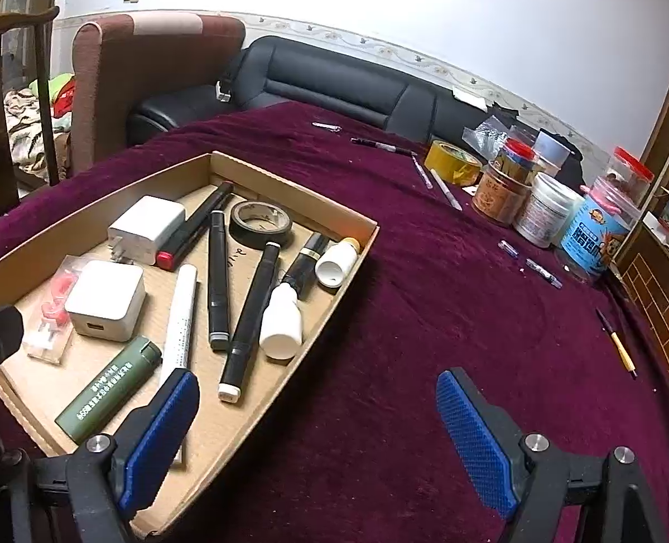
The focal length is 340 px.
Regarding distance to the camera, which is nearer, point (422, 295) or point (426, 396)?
point (426, 396)

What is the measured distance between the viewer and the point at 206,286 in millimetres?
239

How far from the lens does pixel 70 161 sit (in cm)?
106.2

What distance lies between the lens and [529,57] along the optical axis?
1.224 m

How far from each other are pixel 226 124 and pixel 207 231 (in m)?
0.273

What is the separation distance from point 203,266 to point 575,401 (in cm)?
36.4

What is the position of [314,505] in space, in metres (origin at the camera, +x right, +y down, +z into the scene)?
(-0.009, 0.122, 0.149)

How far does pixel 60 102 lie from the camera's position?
118.3cm

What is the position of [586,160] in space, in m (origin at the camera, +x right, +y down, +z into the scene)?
(1.330, -0.584, 1.383)

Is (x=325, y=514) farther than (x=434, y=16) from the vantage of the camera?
No

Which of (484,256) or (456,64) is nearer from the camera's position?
(484,256)

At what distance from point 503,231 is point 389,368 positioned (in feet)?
1.224

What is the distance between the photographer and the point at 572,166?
1.292 metres

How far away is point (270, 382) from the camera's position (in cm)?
19.8

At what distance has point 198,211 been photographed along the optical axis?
11.18 inches

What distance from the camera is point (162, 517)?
0.118 metres
